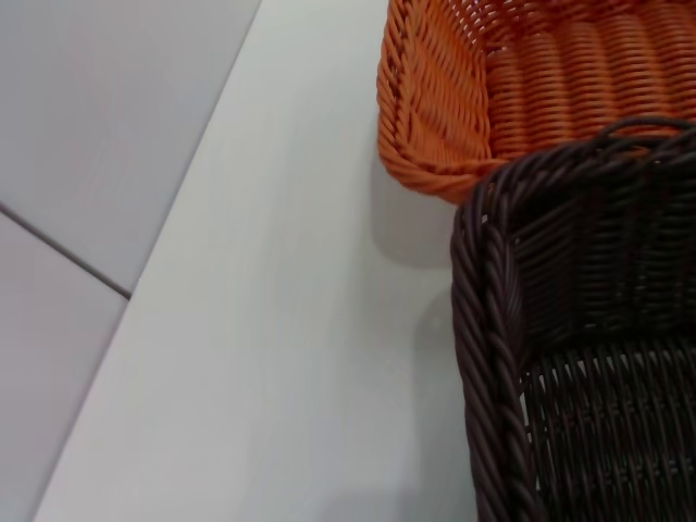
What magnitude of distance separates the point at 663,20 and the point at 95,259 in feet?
1.297

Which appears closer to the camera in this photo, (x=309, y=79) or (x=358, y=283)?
(x=358, y=283)

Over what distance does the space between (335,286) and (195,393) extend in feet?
0.365

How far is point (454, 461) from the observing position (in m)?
0.348

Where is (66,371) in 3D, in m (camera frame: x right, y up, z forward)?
(-0.179, -0.070, 0.437)

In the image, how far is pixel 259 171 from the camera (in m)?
0.496

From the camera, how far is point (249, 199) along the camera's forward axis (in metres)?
0.486

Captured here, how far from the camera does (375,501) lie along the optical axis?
351 mm

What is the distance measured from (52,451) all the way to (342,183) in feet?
0.850

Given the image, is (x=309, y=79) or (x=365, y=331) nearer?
(x=365, y=331)

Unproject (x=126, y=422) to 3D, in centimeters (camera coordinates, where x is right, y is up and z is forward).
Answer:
(-13.7, -10.2, 42.8)

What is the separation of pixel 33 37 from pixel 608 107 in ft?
1.113

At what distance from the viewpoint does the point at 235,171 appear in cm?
50.3

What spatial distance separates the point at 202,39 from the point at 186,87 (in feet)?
0.130

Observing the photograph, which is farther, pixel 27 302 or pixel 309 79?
pixel 309 79

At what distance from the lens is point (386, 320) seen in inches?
15.72

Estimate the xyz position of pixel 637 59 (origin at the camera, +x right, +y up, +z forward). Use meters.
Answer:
(0.181, 0.125, 0.409)

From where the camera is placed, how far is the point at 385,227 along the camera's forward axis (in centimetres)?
43.4

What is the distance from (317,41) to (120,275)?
9.49 inches

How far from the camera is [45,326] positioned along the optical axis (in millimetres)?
420

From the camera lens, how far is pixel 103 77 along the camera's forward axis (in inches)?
16.76
